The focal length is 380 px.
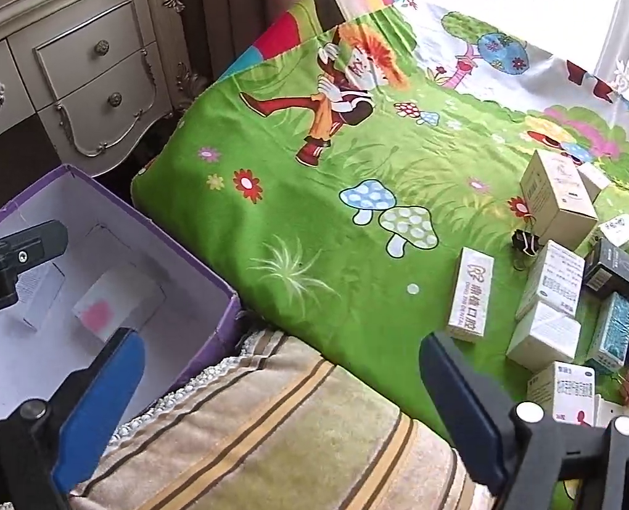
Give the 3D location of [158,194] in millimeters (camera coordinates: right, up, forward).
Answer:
(-153, 59, 349)

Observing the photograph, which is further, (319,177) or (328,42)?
(328,42)

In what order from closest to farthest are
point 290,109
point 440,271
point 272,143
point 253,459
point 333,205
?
1. point 253,459
2. point 440,271
3. point 333,205
4. point 272,143
5. point 290,109

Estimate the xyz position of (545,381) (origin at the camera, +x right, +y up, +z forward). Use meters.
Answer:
(0.168, -0.094, 0.227)

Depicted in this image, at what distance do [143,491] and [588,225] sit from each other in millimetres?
402

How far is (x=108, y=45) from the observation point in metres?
0.500

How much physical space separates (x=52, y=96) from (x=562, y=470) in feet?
2.342

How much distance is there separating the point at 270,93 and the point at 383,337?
29.5cm

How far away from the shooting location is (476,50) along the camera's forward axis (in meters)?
0.547

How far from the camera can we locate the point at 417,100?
1.561ft

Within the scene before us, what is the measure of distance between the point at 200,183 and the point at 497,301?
0.283 m

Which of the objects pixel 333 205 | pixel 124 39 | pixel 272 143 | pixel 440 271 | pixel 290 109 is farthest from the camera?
pixel 124 39

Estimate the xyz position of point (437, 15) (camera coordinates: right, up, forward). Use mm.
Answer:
(238, 435, 573)

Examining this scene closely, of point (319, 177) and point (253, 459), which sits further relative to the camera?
point (319, 177)

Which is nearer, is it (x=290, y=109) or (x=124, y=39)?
(x=290, y=109)

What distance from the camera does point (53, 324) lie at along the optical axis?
37.5 cm

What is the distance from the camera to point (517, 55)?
1.738 feet

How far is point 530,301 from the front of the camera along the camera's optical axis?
265 mm

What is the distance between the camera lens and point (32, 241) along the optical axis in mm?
140

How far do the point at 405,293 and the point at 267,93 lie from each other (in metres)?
0.270

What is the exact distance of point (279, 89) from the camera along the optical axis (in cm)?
41.2

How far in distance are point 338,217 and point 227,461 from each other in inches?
9.09

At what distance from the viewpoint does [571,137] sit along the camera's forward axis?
462 millimetres
